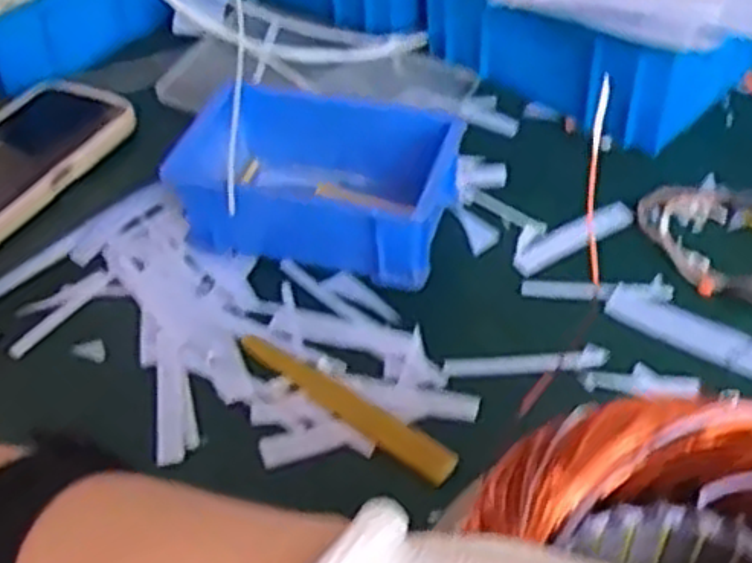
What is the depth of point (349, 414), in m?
0.456
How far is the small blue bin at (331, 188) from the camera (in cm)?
52.8
